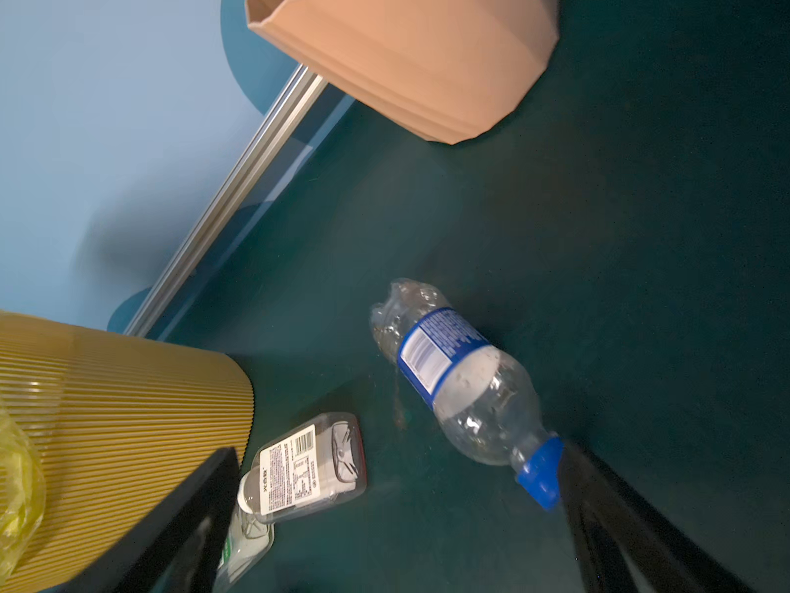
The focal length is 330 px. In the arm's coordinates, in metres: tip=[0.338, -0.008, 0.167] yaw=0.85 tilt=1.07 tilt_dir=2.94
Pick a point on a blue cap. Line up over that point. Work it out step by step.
Blue cap: at (537, 476)
Going straight down, the gripper lands at: (530, 443)
Error right in the picture: about 0.002 m
Error up in the picture: about -0.014 m
Picture right, in the arm's axes = (cos(yaw), sin(yaw)) = (cos(0.85), sin(0.85)) = (0.660, 0.751)
Picture up, in the arm's axes = (-sin(yaw), cos(yaw)) = (-0.751, 0.660)
Move = error right * picture right + error up * picture up = 0.002 * (0.660, 0.751) + (-0.014) * (-0.751, 0.660) = (0.012, -0.008) m
Target = tip + move = (0.338, -0.008) + (0.012, -0.008) = (0.350, -0.016) m
Length of the move = sqrt(0.012^2 + (-0.008)^2) = 0.014 m
Lined up to begin with (within 0.02 m)? 0.014 < 0.02, so yes
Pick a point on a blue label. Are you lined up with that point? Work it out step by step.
Blue label: at (441, 338)
Going straight down, the gripper lands at: (530, 443)
Error right in the picture: about -0.042 m
Error up in the picture: about 0.055 m
Picture right, in the arm's axes = (cos(yaw), sin(yaw)) = (cos(0.85), sin(0.85)) = (0.660, 0.751)
Picture up, in the arm's axes = (-sin(yaw), cos(yaw)) = (-0.751, 0.660)
Move = error right * picture right + error up * picture up = -0.042 * (0.660, 0.751) + 0.055 * (-0.751, 0.660) = (-0.069, 0.005) m
Target = tip + move = (0.338, -0.008) + (-0.069, 0.005) = (0.269, -0.003) m
Length of the move = sqrt((-0.069)^2 + 0.005^2) = 0.069 m
Lined up (within 0.02 m)? 0.069 >= 0.02, so no
